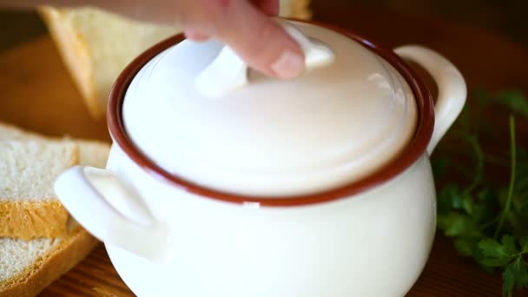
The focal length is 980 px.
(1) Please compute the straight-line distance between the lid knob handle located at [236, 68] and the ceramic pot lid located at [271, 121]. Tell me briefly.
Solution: Looks like 28 mm.
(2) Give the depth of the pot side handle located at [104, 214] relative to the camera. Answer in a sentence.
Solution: The pot side handle located at [104, 214] sits about 413 mm away.
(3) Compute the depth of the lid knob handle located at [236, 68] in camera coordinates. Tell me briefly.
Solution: Roughly 420 mm from the viewpoint.
